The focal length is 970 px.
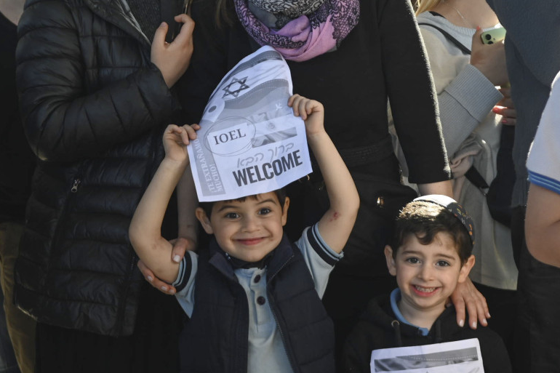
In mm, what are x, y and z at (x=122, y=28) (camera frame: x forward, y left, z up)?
(3098, 497, 499)

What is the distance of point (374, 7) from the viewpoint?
3037mm

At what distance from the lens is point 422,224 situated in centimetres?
306

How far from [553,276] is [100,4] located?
164 cm

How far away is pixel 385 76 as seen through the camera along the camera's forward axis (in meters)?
3.09

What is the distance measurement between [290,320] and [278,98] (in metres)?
0.69

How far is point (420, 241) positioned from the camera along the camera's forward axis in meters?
3.07

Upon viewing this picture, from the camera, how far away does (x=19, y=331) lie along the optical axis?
3.79 metres

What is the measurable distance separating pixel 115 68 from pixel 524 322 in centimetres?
154

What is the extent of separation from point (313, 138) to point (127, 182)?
0.62 metres

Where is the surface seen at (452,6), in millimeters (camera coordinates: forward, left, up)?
(4046, -727, 760)

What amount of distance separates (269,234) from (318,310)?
0.29 metres

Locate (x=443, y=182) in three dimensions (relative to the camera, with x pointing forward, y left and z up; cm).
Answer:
(312, -53, 1)

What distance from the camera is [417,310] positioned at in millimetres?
3132

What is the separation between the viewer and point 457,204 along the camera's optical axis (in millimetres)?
3159

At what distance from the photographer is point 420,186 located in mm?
3142

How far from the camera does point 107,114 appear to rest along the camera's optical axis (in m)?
3.00

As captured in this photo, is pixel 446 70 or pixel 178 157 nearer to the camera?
pixel 178 157

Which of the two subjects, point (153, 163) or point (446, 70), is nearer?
point (153, 163)

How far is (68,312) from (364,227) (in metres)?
0.96
